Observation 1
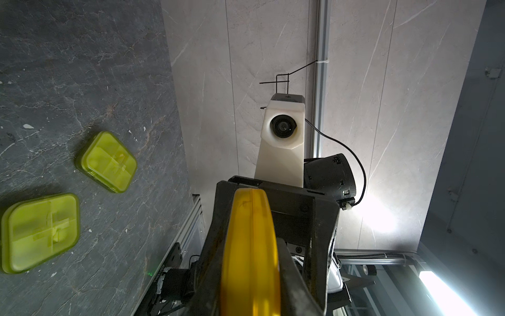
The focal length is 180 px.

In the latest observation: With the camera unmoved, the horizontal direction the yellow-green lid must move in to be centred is right.
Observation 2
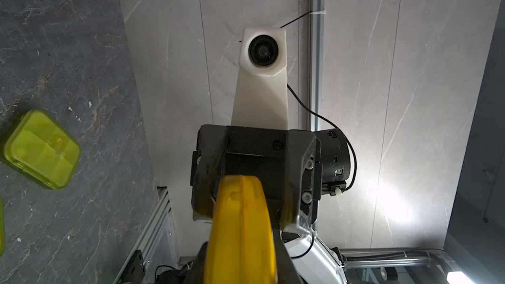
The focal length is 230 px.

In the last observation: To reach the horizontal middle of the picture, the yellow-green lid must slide right.
